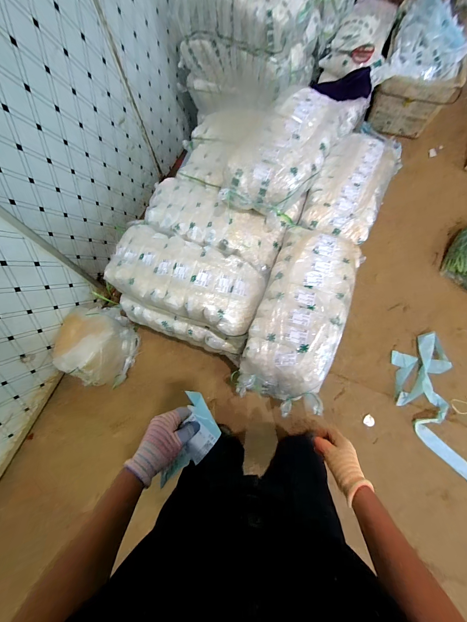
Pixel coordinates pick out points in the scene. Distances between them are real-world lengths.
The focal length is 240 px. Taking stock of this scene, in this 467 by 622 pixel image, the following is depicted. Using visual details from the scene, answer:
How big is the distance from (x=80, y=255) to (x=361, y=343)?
1.60m

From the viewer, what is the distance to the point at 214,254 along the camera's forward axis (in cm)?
92.9

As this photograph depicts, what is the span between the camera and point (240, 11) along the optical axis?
0.97 m

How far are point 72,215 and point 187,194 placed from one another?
590mm

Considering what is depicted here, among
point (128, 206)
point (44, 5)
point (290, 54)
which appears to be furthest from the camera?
point (128, 206)

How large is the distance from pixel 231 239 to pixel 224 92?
41.13 inches

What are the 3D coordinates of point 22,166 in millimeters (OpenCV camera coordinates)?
(-791, -543, 870)

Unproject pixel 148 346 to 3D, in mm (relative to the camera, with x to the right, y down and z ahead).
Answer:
(-469, 190, 1316)

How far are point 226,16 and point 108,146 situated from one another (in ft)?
2.57

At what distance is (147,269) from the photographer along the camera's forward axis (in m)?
0.94

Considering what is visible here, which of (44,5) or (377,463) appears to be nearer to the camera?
(44,5)

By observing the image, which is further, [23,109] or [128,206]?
[128,206]

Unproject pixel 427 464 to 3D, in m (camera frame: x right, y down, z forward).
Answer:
(0.885, 0.700, 1.133)

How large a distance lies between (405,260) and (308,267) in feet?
3.32

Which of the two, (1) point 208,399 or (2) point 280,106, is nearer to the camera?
(2) point 280,106

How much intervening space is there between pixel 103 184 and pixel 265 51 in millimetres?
1007

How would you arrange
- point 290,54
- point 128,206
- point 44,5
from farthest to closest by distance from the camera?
point 128,206 → point 290,54 → point 44,5

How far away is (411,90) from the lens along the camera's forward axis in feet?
4.94

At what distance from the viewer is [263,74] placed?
114.1 centimetres

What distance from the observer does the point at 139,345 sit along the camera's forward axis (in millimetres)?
1299

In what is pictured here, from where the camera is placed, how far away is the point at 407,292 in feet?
4.69

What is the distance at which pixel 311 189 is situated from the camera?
1044 millimetres

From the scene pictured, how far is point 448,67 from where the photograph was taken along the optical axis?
1.48 meters
